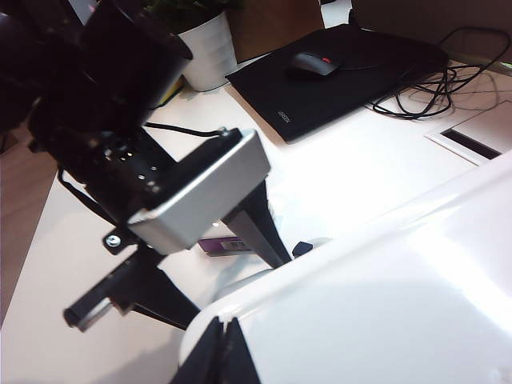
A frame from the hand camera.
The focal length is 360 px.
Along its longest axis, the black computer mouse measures 4 in.
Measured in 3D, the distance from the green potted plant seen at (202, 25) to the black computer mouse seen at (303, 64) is 10 in.
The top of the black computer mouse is 2 in above the work surface.
